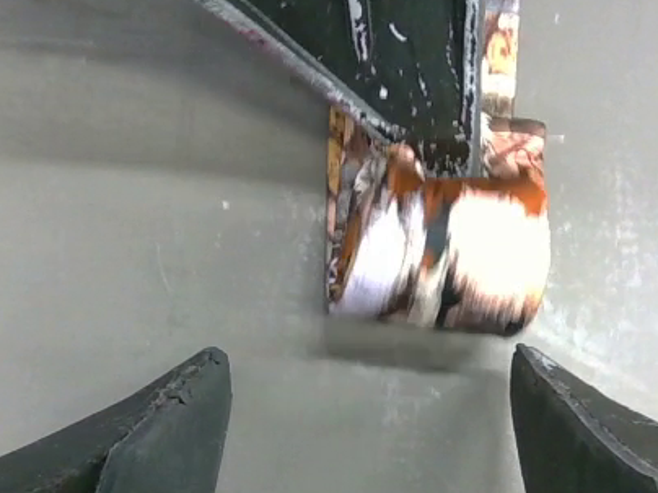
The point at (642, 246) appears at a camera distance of 16.0 cm.
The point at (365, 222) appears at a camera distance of 13.6 cm.
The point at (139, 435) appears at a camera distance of 9.4 cm.
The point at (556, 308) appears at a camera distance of 15.6 cm.
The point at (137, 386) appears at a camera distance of 15.2 cm.
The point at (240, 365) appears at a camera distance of 15.3 cm.
